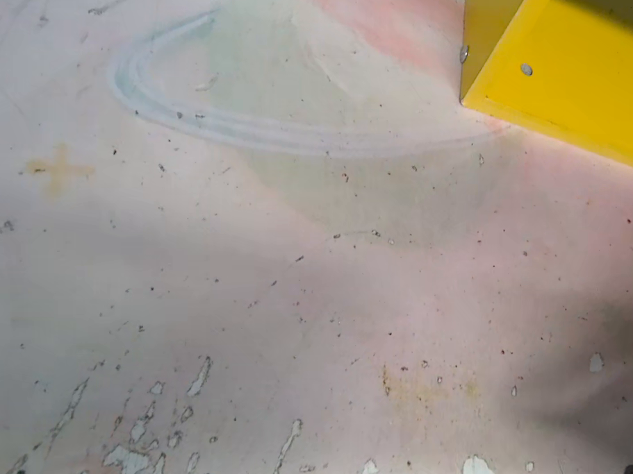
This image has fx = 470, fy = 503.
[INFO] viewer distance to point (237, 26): 29.3cm.
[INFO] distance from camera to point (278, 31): 29.7cm.
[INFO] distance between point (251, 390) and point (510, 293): 14.6cm.
